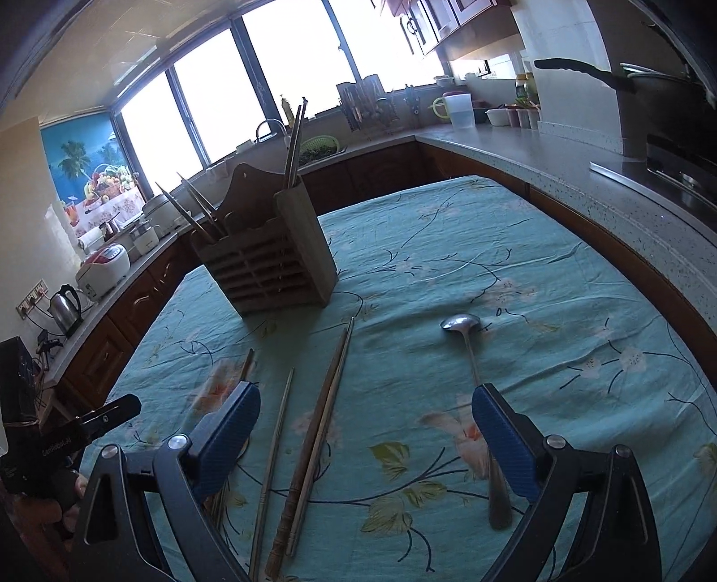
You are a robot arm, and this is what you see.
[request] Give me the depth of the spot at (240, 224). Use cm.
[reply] Roughly 27.6cm from the viewpoint.
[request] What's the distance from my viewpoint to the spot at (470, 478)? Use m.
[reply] 0.132m or so.
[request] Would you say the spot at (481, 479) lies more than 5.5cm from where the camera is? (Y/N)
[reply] Y
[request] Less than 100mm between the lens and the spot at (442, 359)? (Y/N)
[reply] N
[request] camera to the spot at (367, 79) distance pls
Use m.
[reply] 1.281m.
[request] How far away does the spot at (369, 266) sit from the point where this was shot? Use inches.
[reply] That's 13.9in.
